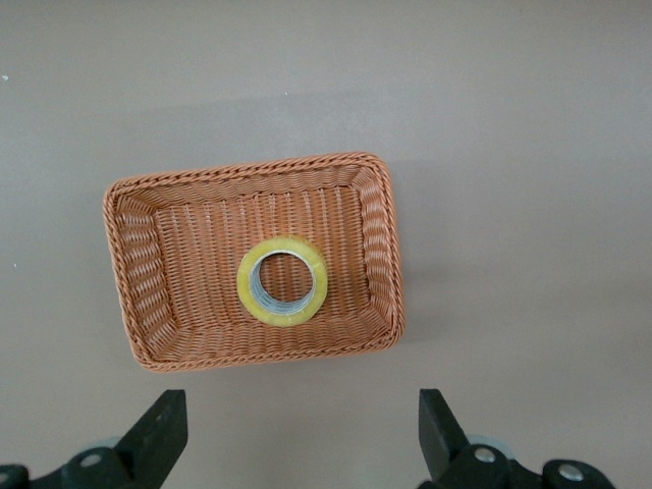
> Which object would measure longer with a ruler, the tape at (245, 285) or the basket at (256, 170)?
The basket.
> To bring the tape at (245, 285) over to the basket at (256, 170), does the robot need to move it down or up in the image?
Up.
